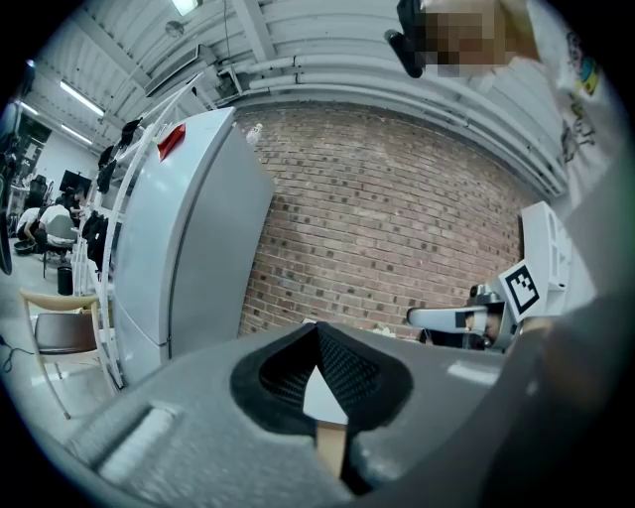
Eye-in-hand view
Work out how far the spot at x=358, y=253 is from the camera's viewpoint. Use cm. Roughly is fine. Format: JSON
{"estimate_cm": 87}
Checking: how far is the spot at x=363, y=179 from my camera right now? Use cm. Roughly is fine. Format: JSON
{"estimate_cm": 92}
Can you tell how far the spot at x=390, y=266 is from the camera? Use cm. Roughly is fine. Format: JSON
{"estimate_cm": 84}
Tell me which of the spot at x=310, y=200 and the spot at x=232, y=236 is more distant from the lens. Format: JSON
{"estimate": "spot at x=310, y=200"}
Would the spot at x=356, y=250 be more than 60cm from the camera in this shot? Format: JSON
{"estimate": true}
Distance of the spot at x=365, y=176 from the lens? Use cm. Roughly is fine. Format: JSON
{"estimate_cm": 93}
